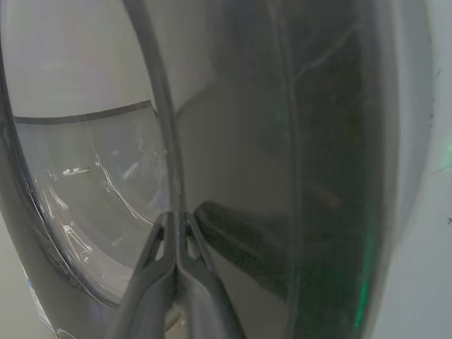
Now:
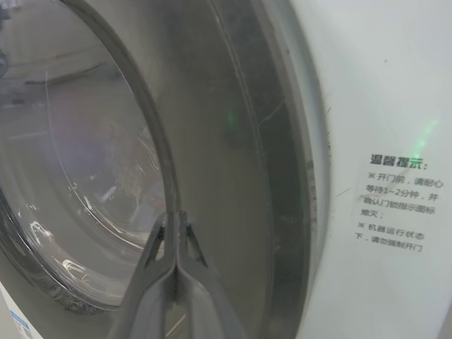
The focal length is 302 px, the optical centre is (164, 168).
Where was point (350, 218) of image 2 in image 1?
[444, 200]
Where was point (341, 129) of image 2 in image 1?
[450, 95]
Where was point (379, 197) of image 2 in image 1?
out of view
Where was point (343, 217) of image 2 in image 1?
[434, 199]
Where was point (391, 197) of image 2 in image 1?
out of view
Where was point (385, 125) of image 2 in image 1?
out of view
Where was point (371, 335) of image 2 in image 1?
[444, 333]
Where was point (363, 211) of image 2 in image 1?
out of view
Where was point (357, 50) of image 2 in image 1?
out of view
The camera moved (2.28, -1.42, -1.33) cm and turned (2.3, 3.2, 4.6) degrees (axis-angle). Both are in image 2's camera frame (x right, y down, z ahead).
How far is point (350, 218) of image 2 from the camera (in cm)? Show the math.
In image 1: (444, 200)
Lens distortion: too large to triangulate
Depth by eye ≈ 14.2 cm
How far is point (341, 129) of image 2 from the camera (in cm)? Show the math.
In image 1: (450, 95)
Lens distortion: too large to triangulate
Depth by eye ≈ 13.2 cm
